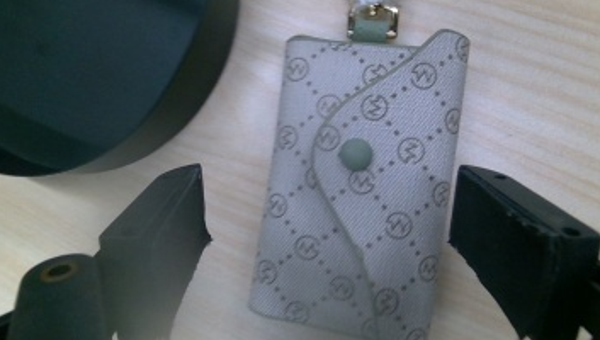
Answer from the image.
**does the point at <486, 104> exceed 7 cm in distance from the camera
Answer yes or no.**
Yes.

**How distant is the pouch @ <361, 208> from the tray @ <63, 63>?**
14.6 cm.

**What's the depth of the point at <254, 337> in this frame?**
15.3 cm.

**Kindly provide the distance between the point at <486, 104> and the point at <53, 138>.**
18.3 cm.

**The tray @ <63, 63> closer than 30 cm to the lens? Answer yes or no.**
Yes.

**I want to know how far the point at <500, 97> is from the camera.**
13.8 cm.

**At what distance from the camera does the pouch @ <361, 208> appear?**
11.8 cm.

